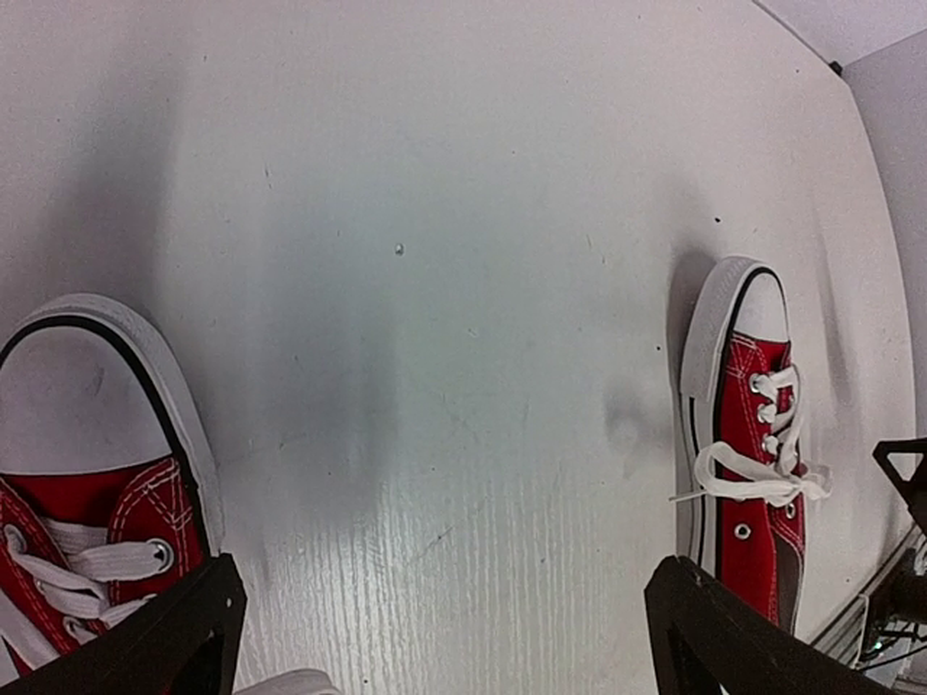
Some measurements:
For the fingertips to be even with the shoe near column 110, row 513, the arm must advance 1.2 cm.
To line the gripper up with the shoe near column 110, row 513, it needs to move 9.1 cm to the left.
